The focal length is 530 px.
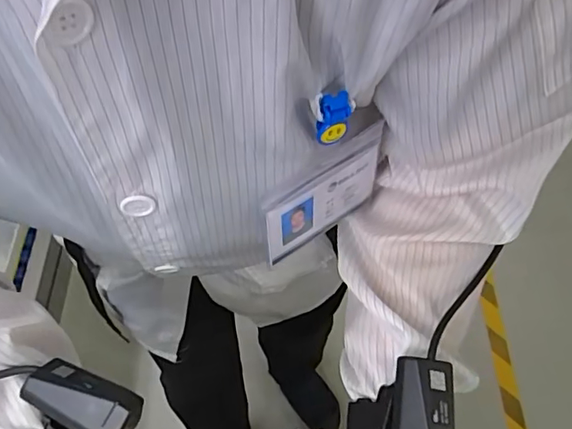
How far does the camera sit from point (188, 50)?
0.237 meters

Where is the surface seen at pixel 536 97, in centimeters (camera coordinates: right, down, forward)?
(13.3, -6.2, 28.8)

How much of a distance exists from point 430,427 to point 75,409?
0.695 feet

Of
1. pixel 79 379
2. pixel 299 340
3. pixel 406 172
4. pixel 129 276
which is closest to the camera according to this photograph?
pixel 79 379

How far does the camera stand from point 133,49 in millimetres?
230

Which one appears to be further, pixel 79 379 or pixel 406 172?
pixel 406 172

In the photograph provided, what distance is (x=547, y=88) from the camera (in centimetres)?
28.6

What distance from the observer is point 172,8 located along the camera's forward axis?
0.220 metres

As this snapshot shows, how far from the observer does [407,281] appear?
0.348 m

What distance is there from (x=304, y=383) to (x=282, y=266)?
77.2 cm

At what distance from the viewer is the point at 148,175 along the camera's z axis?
295 millimetres

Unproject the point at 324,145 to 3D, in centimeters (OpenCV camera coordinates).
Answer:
(2.2, -3.8, 30.6)

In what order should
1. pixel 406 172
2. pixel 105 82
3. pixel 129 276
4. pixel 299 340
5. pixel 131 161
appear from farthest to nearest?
pixel 299 340 → pixel 129 276 → pixel 406 172 → pixel 131 161 → pixel 105 82

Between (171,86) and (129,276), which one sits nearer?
(171,86)

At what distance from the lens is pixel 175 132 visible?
267 millimetres

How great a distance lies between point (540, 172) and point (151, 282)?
1.374ft

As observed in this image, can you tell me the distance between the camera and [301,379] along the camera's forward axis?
124.8 centimetres

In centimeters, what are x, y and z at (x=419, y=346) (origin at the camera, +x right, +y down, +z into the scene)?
(8.3, 8.3, 32.7)

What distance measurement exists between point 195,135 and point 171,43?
0.171 ft

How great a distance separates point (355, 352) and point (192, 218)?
150mm

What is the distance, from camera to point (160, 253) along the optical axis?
1.234 feet

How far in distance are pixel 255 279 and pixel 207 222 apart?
22.9 cm

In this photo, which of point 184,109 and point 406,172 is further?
point 406,172
